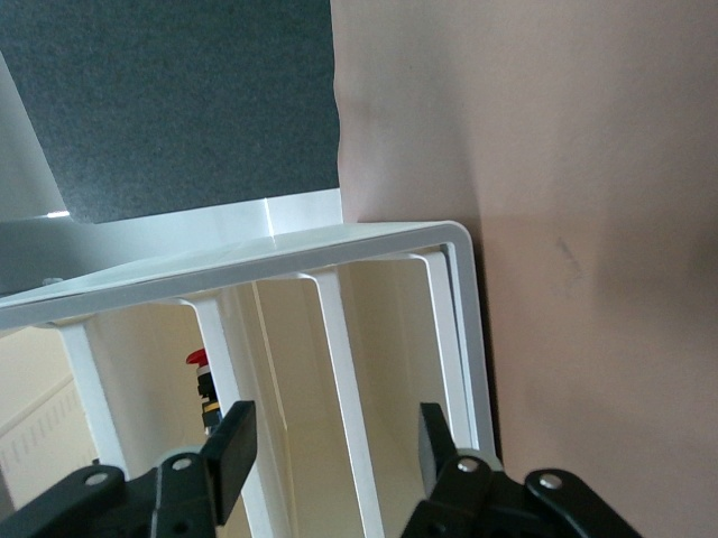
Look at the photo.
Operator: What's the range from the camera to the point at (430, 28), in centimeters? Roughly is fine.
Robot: About 27 cm.
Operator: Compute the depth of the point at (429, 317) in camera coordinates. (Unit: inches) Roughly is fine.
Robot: About 11 in.
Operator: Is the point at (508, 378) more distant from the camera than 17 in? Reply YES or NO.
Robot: NO.
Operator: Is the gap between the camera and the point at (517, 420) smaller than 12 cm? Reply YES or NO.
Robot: NO.
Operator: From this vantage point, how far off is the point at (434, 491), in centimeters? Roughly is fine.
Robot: About 10 cm.
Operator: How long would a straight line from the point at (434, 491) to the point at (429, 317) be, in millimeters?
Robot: About 181 mm.
